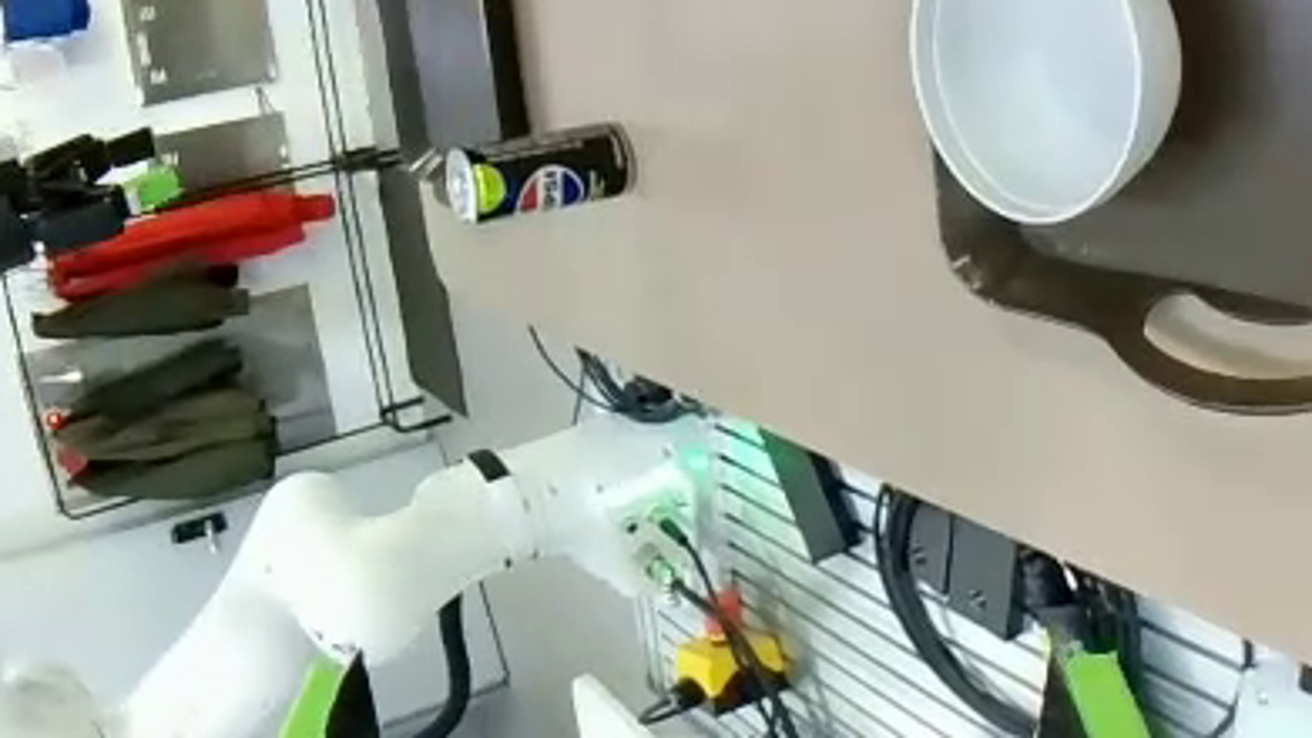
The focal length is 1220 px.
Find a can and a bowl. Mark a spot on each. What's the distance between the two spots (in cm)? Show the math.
Can: at (562, 169), depth: about 78.0 cm
Bowl: at (1038, 28), depth: about 44.6 cm
Difference across the image: about 21.5 cm
Depth difference = 78.0 - 44.6 = 33.4 cm
Total distance = sqrt(difference across the image^2 + depth difference^2) = sqrt(21.5^2 + 33.4^2) = 39.7 cm
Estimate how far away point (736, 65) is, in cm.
66.5
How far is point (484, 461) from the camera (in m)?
1.12
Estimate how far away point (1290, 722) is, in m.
0.59
